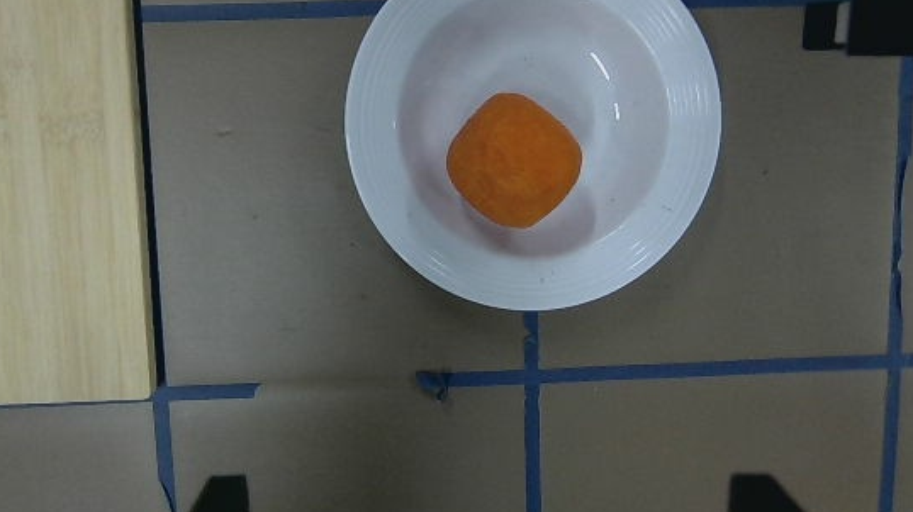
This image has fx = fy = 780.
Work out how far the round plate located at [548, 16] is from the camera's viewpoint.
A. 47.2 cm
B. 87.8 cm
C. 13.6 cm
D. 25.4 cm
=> A.
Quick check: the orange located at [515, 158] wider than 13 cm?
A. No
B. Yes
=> A.
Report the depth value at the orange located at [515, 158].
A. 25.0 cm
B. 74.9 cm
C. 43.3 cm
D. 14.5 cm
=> C.
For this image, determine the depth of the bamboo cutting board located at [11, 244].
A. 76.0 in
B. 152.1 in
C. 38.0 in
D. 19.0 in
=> D.
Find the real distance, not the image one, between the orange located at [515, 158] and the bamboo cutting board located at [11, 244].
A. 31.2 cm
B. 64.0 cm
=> A.
